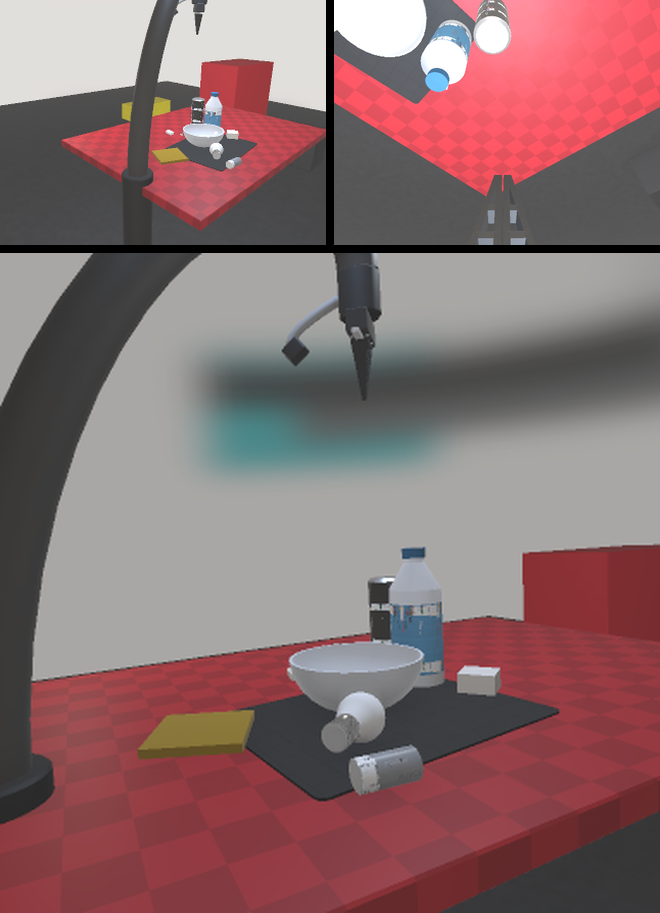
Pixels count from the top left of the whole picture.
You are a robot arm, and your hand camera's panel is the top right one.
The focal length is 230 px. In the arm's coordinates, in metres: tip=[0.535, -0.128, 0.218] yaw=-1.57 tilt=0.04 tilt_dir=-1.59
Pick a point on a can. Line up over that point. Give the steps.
Can: at (492, 27)
Where the gripper would land: (497, 21)
Error right in the picture ≈ -0.007 m
Error up in the picture ≈ -0.008 m
Picture right, in the arm's axes = (cos(yaw), sin(yaw)) = (cos(-1.57), sin(-1.57)) = (0.001, -1.000)
Picture up, in the arm's axes = (-sin(yaw), cos(yaw)) = (1.000, 0.001)
Move = error right × picture right + error up × picture up = -0.007 × (0.001, -1.000) + (-0.008) × (1.000, 0.001) = (-0.008, 0.007) m
New position = tip + move = (0.535, -0.128) + (-0.008, 0.007) = (0.527, -0.121) m
Distance to move = √((-0.008)² + 0.007²) = 0.011 m
Lined up already (within 0.02 m)? 0.011 < 0.02, so yes
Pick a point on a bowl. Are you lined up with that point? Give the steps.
Bowl: at (379, 24)
Where the gripper would land: (497, 21)
Error right in the picture ≈ -0.213 m
Error up in the picture ≈ -0.043 m
Picture right, in the arm's axes = (cos(yaw), sin(yaw)) = (cos(-1.57), sin(-1.57)) = (0.001, -1.000)
Picture up, in the arm's axes = (-sin(yaw), cos(yaw)) = (1.000, 0.001)
Move = error right × picture right + error up × picture up = -0.213 × (0.001, -1.000) + (-0.043) × (1.000, 0.001) = (-0.043, 0.213) m
New position = tip + move = (0.535, -0.128) + (-0.043, 0.213) = (0.492, 0.085) m
Distance to move = √((-0.043)² + 0.213²) = 0.217 m
Lined up (within 0.02 m)? 0.217 ≥ 0.02, so no
